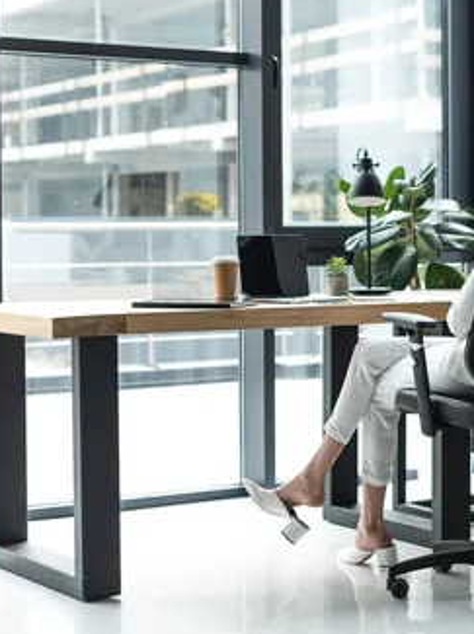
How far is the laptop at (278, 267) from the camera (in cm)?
464.5
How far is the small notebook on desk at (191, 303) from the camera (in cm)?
426.6
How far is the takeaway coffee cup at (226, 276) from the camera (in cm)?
449.6
